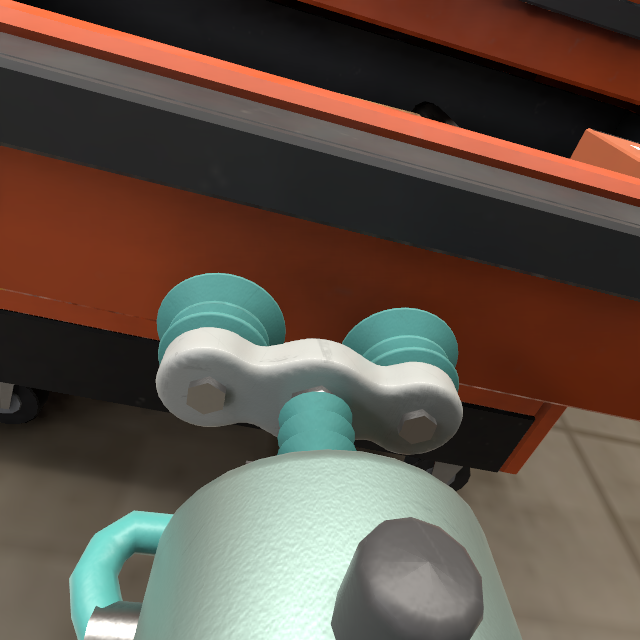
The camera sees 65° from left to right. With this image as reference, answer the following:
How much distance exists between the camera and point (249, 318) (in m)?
0.119

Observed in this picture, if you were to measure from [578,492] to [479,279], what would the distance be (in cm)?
90.5

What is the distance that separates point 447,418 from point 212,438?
719 mm

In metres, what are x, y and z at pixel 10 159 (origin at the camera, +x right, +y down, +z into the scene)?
(-0.086, -0.045, 0.139)

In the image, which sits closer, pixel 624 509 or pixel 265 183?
pixel 265 183

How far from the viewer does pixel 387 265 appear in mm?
158

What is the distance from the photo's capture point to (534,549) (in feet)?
2.539

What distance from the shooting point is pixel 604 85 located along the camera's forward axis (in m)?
0.403

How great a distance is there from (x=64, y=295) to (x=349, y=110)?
108 millimetres

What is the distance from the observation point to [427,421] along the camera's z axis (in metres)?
0.113

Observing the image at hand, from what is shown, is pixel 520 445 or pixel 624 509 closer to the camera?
pixel 520 445

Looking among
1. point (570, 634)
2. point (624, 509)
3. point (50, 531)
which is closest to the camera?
point (50, 531)

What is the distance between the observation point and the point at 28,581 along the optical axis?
562 mm

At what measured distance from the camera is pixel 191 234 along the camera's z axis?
0.152 meters

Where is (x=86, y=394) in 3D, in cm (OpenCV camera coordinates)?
(-28.2, 9.0, 60.5)

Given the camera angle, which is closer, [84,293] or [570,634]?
[84,293]

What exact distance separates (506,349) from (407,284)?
4.6 centimetres

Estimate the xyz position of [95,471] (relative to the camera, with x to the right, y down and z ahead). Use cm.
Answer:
(-31.0, 20.9, 69.1)

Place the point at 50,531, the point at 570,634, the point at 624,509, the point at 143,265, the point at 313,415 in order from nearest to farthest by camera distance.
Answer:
the point at 313,415, the point at 143,265, the point at 50,531, the point at 570,634, the point at 624,509

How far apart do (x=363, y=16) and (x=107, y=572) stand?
409 mm

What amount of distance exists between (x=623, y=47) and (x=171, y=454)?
27.92 inches

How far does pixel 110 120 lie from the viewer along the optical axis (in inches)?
4.34

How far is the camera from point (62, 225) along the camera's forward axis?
151 millimetres
